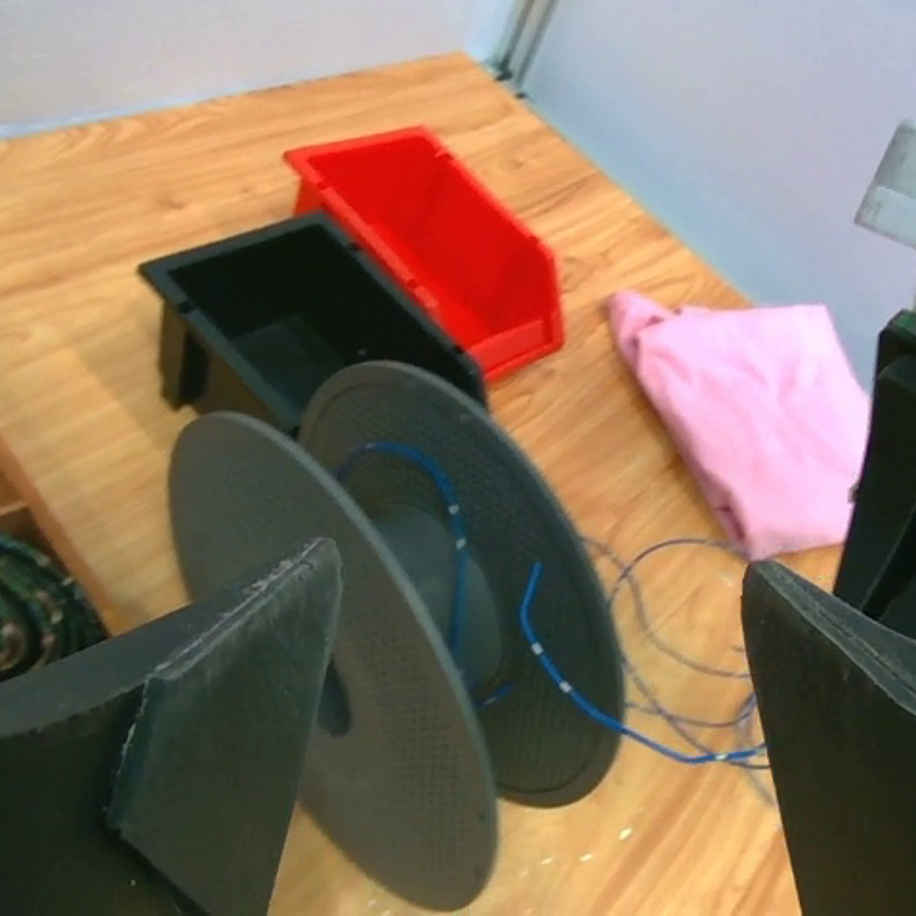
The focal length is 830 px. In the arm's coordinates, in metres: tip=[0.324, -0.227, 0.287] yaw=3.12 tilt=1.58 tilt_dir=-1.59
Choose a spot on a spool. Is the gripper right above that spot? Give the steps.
Spool: pixel (453, 729)
Spot straight below the gripper: (315, 901)
Gap right in the picture: about 0.012 m
Gap up in the picture: about 0.012 m
Picture right, in the arm's axes = (cos(yaw), sin(yaw)) = (cos(3.12), sin(3.12)) = (-1.000, 0.022)
Picture up, in the arm's axes = (-sin(yaw), cos(yaw)) = (-0.022, -1.000)
Move = gap right * picture right + gap up * picture up = 0.012 * (-1.000, 0.022) + 0.012 * (-0.022, -1.000) = (-0.012, -0.012) m
Target = tip + move = (0.324, -0.227) + (-0.012, -0.012) = (0.312, -0.239) m
Distance to move = sqrt((-0.012)^2 + (-0.012)^2) = 0.017 m
Lined up (within 0.02 m)? 0.017 < 0.02, so yes
